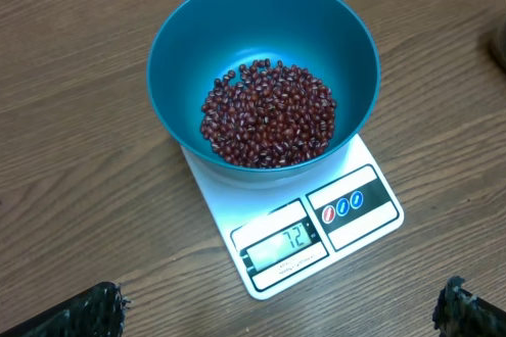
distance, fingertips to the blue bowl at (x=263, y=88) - 236 millimeters
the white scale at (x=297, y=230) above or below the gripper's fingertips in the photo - above
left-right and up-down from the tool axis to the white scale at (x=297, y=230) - 12 millimeters right, 89 millimeters down
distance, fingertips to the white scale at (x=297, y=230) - 191 millimeters
